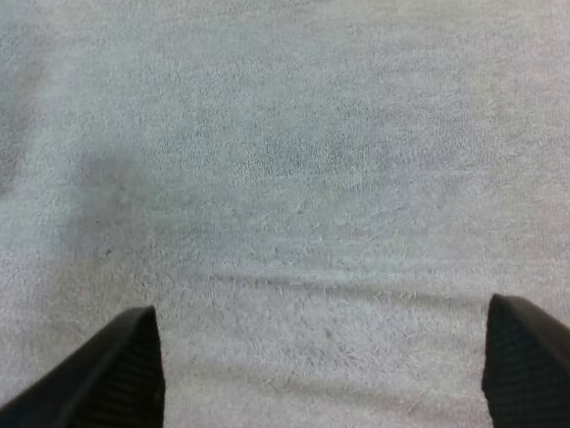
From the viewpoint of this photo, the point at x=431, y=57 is 0.484 m away.
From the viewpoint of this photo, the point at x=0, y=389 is 0.511 m away.
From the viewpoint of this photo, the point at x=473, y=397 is 0.390 m away.
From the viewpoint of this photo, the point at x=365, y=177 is 0.468 m away.
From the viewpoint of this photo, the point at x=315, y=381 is 0.426 m away.
